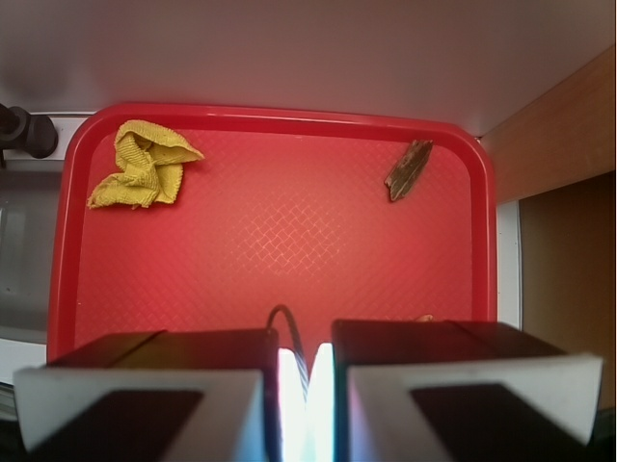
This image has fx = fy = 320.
How much distance separates the camera from the tray @ (x=290, y=221) in inches? No need to be exact. Tell me briefly.

Somewhere near 12 inches.

Please report the distance between the lens and the spot at (x=442, y=306). I need it in inches. No need to be exact. Answer in a sentence.

That's 12 inches.

How far does the spot at (x=513, y=65) lie from the point of view of this shot in inches? No need to be exact. Answer in a sentence.

I'd estimate 9 inches.

The spot at (x=555, y=61) is how far from the camera in inches? No need to be exact. Tell me briefly.

Depth: 8 inches.

which is deeper the spot at (x=189, y=78) or the spot at (x=417, y=136)
Tell me briefly.

Looks like the spot at (x=417, y=136).

What is the distance between the camera and the spot at (x=308, y=226) in inches? No need to be exact. Answer in a sentence.

The spot at (x=308, y=226) sits about 12 inches away.

I'd like to know the distance between the spot at (x=442, y=306) and the spot at (x=189, y=78). I need it in inches. No need to be exact. Tell me briefly.

Around 12 inches.

What distance separates the spot at (x=417, y=136) from the tray @ (x=290, y=221) in inches? No need to be exact. Answer in a sentence.

My estimate is 6 inches.

